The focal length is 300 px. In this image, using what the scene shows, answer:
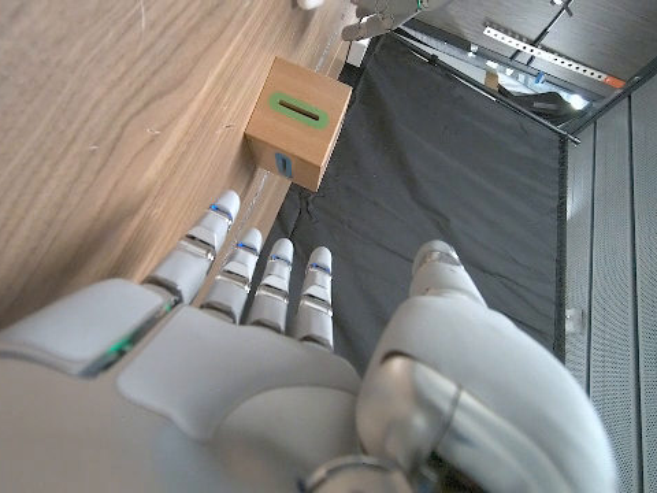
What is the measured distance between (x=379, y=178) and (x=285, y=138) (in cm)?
60.5

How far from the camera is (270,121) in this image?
323 millimetres

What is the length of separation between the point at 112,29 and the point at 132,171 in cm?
6.5

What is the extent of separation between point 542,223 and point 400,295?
1.848 feet

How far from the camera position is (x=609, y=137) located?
208.0 cm

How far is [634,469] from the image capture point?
128.1 centimetres

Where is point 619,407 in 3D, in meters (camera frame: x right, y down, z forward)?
(1.188, 0.619, 1.404)

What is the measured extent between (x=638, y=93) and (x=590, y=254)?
0.969m

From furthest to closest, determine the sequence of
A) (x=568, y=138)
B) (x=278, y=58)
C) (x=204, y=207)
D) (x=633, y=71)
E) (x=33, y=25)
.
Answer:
1. (x=633, y=71)
2. (x=568, y=138)
3. (x=278, y=58)
4. (x=204, y=207)
5. (x=33, y=25)

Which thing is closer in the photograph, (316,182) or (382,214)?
(316,182)

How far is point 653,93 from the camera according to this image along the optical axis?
1.967m

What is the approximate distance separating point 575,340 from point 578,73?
4.742ft

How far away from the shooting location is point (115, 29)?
0.122 meters

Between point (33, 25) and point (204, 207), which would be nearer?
point (33, 25)

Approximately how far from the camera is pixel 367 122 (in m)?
0.944

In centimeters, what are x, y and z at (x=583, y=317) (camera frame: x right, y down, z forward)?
(126.9, 33.3, 170.1)

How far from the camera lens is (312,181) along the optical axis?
14.49 inches

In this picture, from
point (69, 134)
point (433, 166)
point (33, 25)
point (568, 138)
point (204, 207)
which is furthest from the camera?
point (568, 138)

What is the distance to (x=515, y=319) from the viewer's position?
2.856 feet

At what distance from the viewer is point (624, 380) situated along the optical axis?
1436 mm

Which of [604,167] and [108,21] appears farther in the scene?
[604,167]

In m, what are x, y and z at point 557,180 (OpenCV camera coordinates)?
(0.749, -0.202, 1.124)

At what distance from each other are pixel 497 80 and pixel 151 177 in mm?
2490
